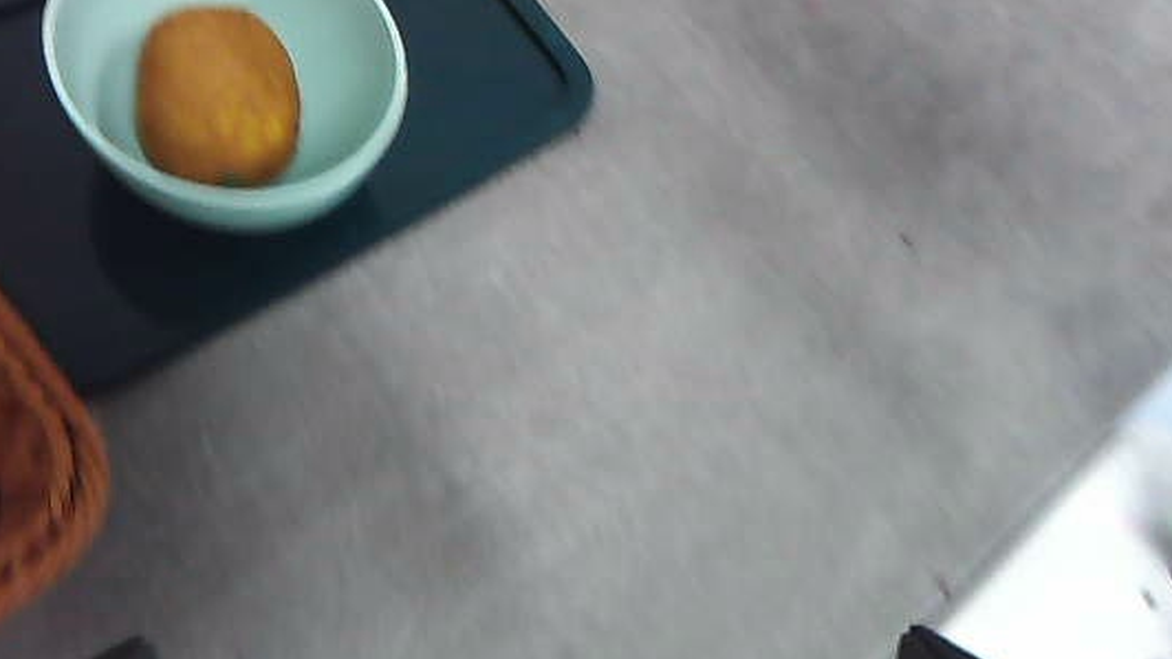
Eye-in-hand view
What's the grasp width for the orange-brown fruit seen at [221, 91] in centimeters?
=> 5.7 cm
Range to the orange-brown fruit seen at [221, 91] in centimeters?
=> 35.5 cm
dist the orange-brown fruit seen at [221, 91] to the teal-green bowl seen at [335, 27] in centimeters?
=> 6.2 cm
